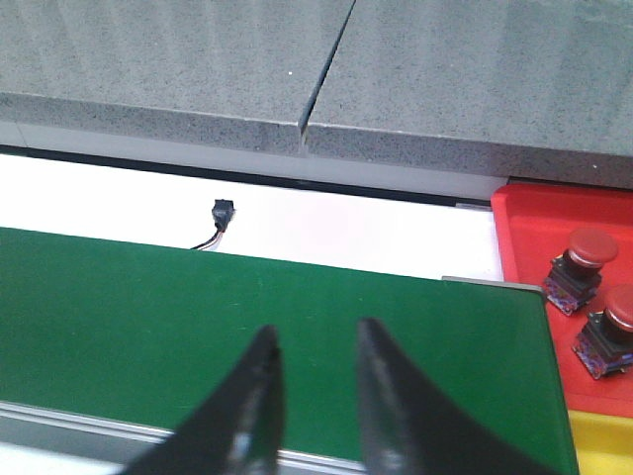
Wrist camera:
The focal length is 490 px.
Q: What do the fingertips have to move, sideways, up/down and forward/back, to reach the yellow tray at column 603, row 437?
A: Right: 0.200 m, down: 0.190 m, forward: 0.175 m
Q: Looking down the gripper's axis, how far ahead of the tips is the red button at column 591, row 244?
A: Around 0.270 m
Q: left or right of the gripper, the red button at column 591, row 244?
A: Right
